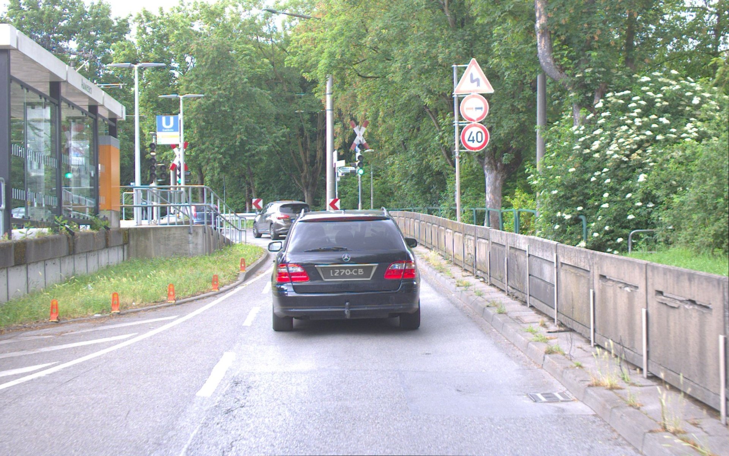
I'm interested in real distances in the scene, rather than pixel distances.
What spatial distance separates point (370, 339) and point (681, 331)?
588 centimetres

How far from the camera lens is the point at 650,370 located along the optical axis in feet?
34.2

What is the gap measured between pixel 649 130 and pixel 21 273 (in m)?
13.6

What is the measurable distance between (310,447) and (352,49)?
4143 centimetres

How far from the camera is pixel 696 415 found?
8.51m

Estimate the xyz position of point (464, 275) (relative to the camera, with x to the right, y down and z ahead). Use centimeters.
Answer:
(187, 94, 2374)

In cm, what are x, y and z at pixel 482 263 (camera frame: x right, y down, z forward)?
(216, 71, 2335)

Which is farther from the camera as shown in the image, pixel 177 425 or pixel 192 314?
pixel 192 314

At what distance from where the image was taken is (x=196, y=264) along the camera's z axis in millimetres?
26898

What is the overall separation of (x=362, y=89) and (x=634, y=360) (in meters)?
52.1

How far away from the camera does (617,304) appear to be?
38.6 ft

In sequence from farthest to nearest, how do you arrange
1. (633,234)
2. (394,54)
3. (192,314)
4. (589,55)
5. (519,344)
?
(394,54) → (589,55) → (633,234) → (192,314) → (519,344)

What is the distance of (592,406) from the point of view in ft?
32.8

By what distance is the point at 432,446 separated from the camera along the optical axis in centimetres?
846

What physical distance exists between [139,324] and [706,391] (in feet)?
32.1

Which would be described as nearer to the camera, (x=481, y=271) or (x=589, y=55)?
(x=481, y=271)

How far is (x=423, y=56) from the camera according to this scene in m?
40.2

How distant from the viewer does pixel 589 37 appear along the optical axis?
27768mm

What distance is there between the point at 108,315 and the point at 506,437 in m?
10.4

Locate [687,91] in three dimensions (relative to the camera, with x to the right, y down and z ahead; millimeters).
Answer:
(6683, -2682, 26722)

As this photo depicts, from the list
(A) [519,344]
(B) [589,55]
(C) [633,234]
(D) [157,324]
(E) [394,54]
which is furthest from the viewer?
(E) [394,54]

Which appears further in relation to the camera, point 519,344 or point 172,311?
point 172,311

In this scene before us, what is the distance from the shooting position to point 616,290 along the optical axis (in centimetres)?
1174
